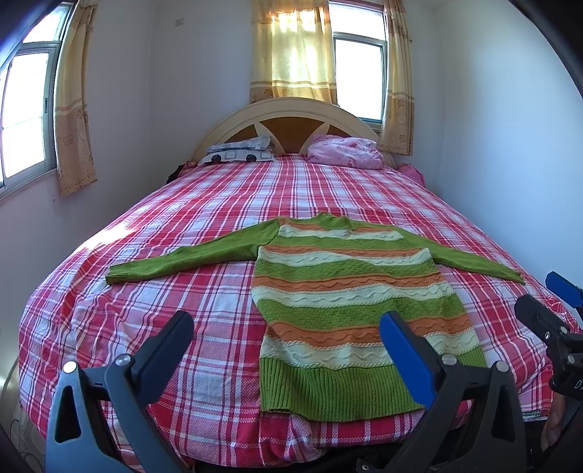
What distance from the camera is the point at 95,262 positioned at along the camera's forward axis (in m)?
0.44

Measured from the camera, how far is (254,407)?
0.23 m

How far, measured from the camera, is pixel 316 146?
5.124 ft

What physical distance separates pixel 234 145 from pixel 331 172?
82.3 cm

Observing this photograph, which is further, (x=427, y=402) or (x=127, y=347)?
(x=127, y=347)

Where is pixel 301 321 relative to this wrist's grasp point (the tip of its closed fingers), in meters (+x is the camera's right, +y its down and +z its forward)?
(0.025, 0.072, 0.187)

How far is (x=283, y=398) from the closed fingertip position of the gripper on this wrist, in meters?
0.16

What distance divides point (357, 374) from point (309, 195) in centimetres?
72.5

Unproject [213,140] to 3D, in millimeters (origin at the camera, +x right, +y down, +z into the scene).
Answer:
(-648, -993, 1794)

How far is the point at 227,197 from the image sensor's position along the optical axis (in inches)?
33.05

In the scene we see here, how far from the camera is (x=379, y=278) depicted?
0.38 m

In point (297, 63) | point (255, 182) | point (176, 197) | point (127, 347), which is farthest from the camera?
point (297, 63)

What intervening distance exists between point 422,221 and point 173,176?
1863 millimetres

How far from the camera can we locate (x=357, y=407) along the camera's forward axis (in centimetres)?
20.6

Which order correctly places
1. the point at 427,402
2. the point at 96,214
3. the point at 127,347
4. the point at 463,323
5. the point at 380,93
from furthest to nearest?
the point at 380,93
the point at 96,214
the point at 463,323
the point at 127,347
the point at 427,402

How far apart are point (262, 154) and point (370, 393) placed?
5.430 ft

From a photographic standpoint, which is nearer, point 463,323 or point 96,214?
point 463,323

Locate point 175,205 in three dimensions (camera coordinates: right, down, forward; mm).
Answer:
(-428, -172, 790)

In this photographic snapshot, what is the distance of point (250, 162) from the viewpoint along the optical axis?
1.58m

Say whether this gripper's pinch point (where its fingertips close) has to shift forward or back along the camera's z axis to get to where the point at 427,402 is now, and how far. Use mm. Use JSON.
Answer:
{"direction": "back", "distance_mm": 77}

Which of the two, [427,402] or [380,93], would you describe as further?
[380,93]

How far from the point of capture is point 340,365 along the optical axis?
0.831ft

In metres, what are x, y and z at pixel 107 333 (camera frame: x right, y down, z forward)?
(-0.311, 0.149, 0.278)

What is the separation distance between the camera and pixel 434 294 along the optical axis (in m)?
0.35

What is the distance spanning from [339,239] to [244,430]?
1.489 feet

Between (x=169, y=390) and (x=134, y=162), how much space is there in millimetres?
2012

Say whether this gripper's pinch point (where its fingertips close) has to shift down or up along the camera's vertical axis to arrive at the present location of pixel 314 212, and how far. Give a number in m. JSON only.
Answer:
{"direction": "up", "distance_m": 0.152}
